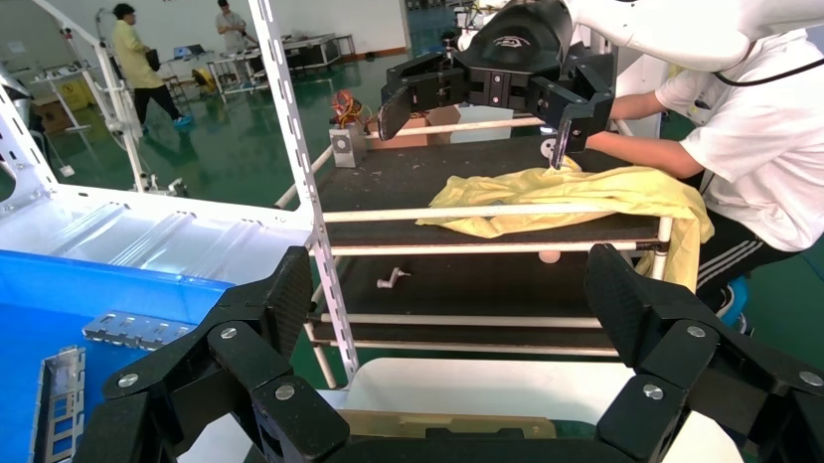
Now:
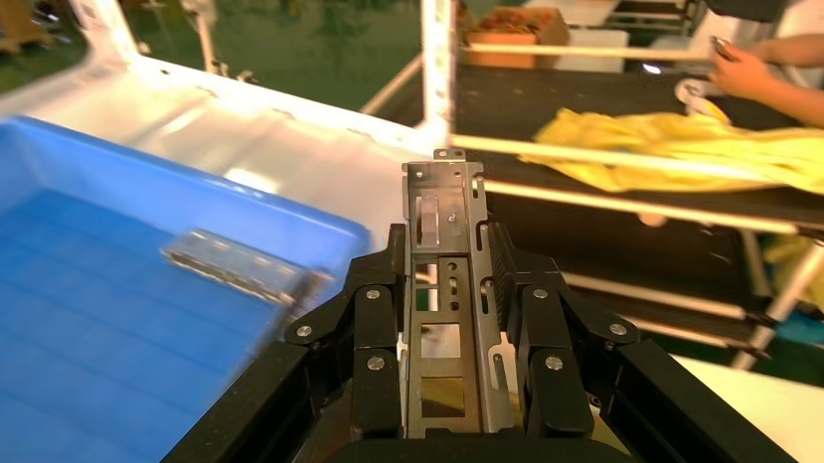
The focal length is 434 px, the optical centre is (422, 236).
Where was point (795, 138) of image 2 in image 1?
[616, 175]
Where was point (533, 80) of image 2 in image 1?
[428, 156]
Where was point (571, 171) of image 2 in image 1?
[457, 226]
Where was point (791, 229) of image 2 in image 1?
[634, 245]
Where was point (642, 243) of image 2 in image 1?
[546, 279]
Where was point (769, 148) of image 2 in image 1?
[598, 185]
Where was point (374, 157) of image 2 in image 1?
[262, 237]
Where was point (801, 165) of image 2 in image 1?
[622, 195]
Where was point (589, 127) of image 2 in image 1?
[470, 188]
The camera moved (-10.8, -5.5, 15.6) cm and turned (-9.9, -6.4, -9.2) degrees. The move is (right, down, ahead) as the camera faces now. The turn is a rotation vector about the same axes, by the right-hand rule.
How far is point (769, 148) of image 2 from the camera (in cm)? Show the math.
In image 1: (598, 185)
Lens distortion: small
With the camera's turn undone = (598, 185) rotated by (9.9, 6.4, 9.2) degrees = (677, 138)
Shift in x = 677 − 769 = -92 px
Pixels from centre = 677 − 422 = 255 px
Depth = (focal length × move right − pixels from centre × move ahead) ÷ shift = (434 × (-10.8) − 255 × 15.6) ÷ (-92) = (-4687.2 − 3978) ÷ (-92) = -8665.2 ÷ (-92) = 94.2 cm
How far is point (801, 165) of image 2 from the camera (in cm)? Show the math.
In image 1: (622, 195)
Lens distortion: small
With the camera's turn undone = (622, 195) rotated by (9.9, 6.4, 9.2) degrees = (701, 153)
Shift in x = 701 − 801 = -100 px
Pixels from centre = 701 − 422 = 279 px
Depth = (focal length × move right − pixels from centre × move ahead) ÷ shift = (434 × (-10.8) − 279 × 15.6) ÷ (-100) = (-4687.2 − 4352.4) ÷ (-100) = -9039.6 ÷ (-100) = 90.4 cm
